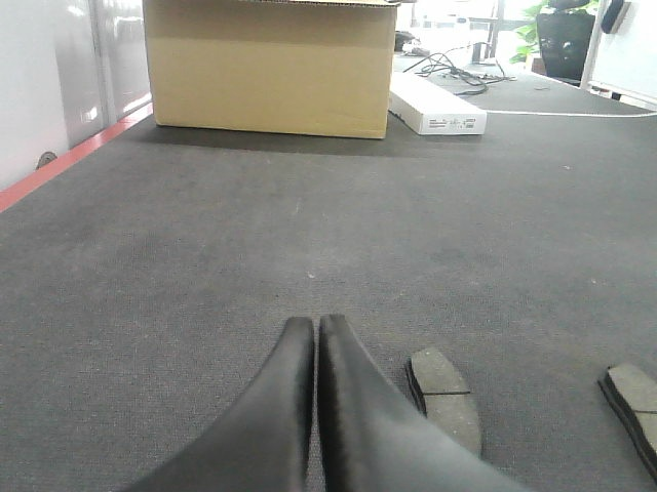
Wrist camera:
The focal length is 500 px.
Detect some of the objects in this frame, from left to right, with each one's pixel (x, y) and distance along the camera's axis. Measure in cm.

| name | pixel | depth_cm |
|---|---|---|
| brown cardboard box | [306, 67] | 93.8 |
| white box | [428, 109] | 105.3 |
| whiteboard | [625, 62] | 154.6 |

